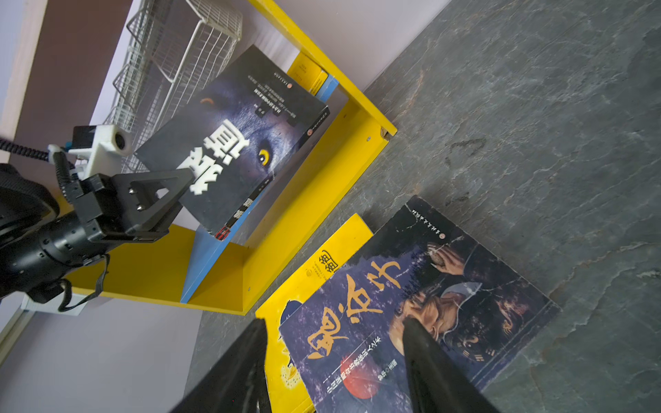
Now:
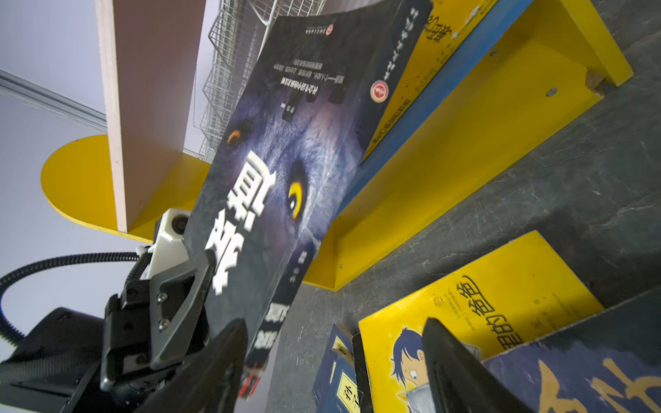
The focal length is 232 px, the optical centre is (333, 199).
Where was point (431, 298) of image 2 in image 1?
[305, 272]
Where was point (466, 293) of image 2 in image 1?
[324, 261]
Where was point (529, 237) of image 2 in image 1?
[353, 217]
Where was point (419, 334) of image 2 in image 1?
[298, 300]
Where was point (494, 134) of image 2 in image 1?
[345, 164]
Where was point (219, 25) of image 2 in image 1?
[124, 75]
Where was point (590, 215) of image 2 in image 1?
[386, 204]
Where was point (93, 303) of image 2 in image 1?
out of view
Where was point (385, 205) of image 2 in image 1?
[284, 226]
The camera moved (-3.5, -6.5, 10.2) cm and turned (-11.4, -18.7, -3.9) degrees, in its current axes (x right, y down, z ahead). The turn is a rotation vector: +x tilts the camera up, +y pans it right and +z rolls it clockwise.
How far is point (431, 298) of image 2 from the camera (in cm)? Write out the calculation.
Same point in image 1: (305, 272)
Lens distortion: small
Corrected for the turn = (305, 272) rotated by (11.4, 18.7, 3.9) degrees = (378, 224)
Shift in y = 224 - 298 = -74 px
Pixels from centre = 224 - 199 = 25 px
Depth = (focal length * move down - pixels from centre * move ahead) / shift = (232 * (-6.5) - 25 * 10.2) / (-74) = (-1508 - 255) / (-74) = -1763 / (-74) = 23.8 cm
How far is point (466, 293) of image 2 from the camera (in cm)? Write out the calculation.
Same point in image 1: (324, 261)
Lens distortion: small
Corrected for the turn = (324, 261) rotated by (11.4, 18.7, 3.9) degrees = (398, 216)
Shift in y = 216 - 293 = -77 px
Pixels from centre = 216 - 199 = 17 px
Depth = (focal length * move down - pixels from centre * move ahead) / shift = (232 * (-6.5) - 17 * 10.2) / (-77) = (-1508 - 173.4) / (-77) = -1681.4 / (-77) = 21.8 cm
